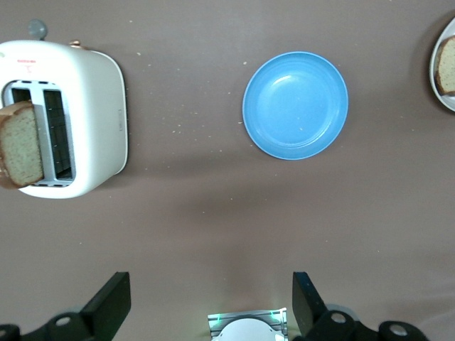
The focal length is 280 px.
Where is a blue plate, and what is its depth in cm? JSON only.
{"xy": [296, 95], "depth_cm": 52.6}
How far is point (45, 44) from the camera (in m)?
0.358
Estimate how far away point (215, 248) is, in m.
0.629
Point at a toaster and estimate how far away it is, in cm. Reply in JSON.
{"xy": [73, 84], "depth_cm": 36.6}
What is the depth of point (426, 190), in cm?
59.6
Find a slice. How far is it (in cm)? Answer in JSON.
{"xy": [21, 163], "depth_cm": 35.8}
